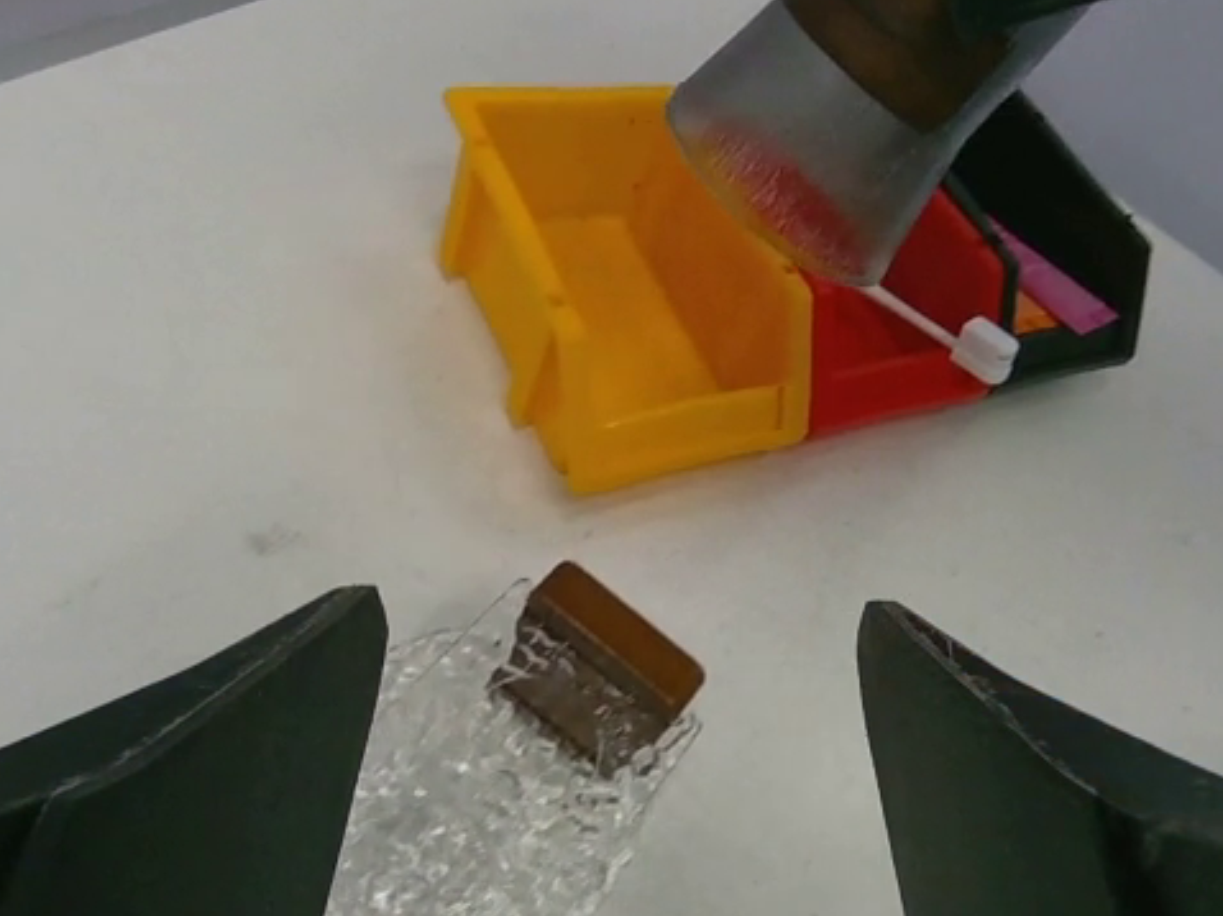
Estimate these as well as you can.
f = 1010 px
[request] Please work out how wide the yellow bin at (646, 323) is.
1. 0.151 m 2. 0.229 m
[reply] 1
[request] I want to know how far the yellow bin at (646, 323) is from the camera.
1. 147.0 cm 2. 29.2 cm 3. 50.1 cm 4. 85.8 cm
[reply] 3
